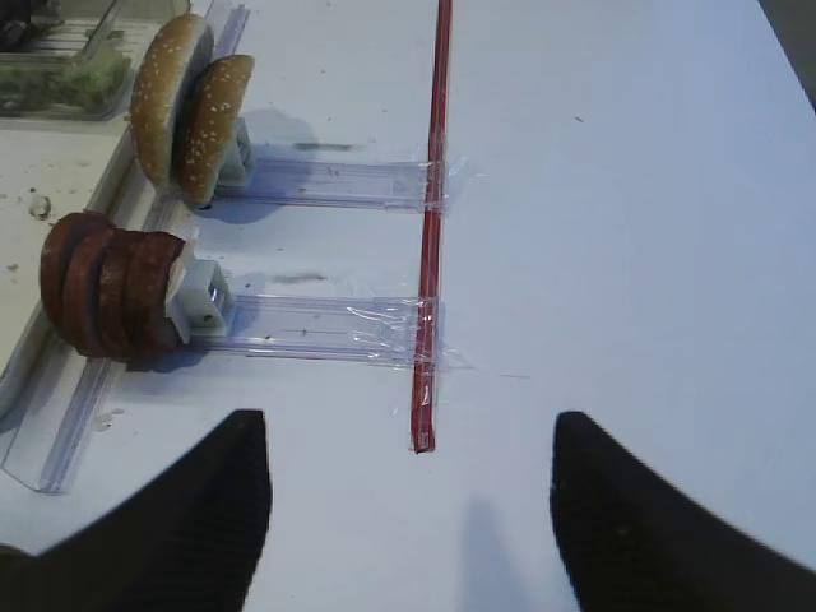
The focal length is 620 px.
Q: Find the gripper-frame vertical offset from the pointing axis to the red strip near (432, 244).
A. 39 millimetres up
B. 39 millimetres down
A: B
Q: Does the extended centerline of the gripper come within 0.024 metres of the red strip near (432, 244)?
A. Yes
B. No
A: B
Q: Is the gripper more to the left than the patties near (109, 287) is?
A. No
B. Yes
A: A
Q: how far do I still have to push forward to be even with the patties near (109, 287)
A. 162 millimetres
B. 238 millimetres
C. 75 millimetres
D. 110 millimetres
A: A
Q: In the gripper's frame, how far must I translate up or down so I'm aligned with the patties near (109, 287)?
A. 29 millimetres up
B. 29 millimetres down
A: B
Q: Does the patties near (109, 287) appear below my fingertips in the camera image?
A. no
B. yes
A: A
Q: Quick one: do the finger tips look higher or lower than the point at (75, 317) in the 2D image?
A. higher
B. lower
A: B
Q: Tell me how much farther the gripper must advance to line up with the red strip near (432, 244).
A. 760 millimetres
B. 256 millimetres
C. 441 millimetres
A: B
